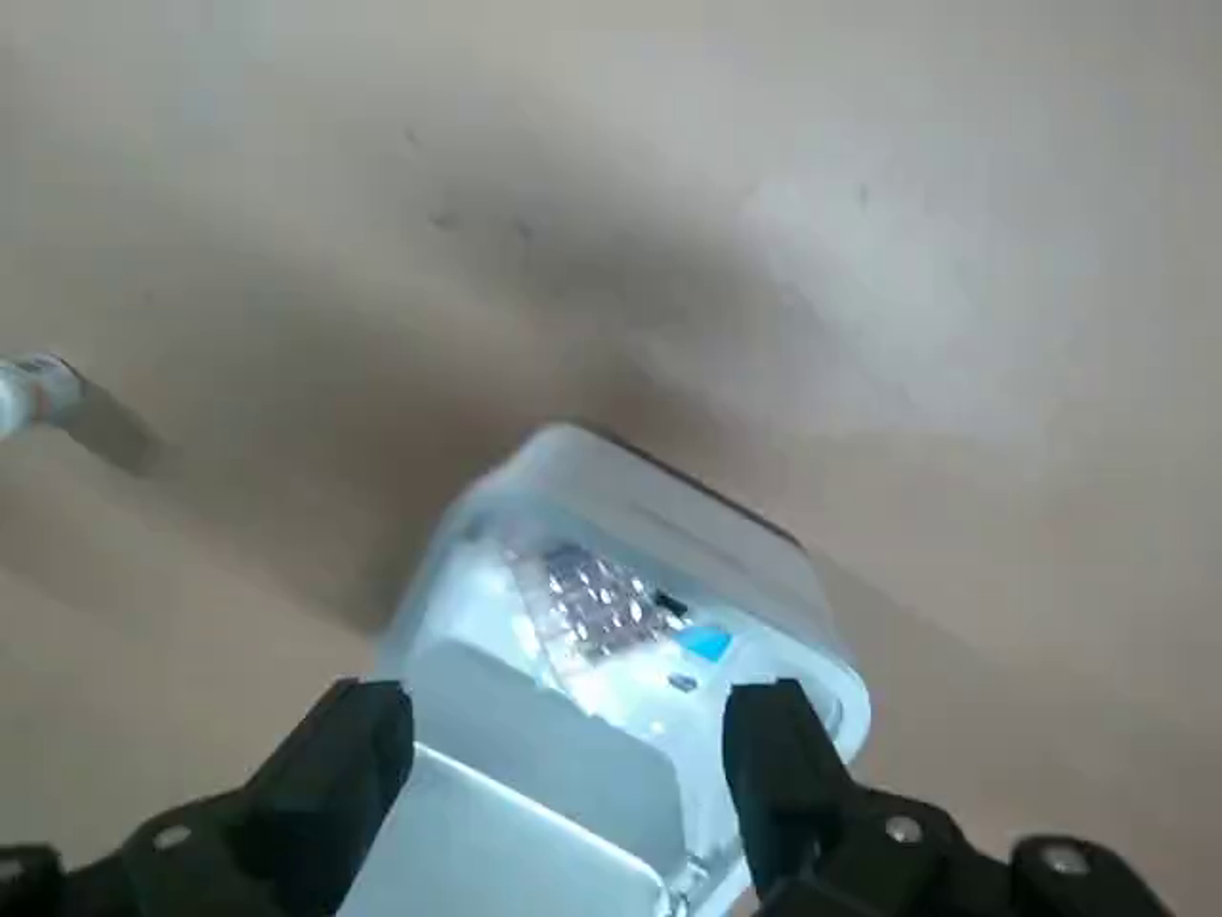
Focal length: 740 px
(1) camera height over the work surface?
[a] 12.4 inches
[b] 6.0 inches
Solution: [a] 12.4 inches
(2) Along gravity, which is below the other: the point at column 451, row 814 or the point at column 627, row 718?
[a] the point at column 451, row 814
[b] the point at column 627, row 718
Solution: [b] the point at column 627, row 718
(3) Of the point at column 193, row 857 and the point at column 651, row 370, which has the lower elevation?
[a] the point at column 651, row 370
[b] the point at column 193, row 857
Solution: [a] the point at column 651, row 370
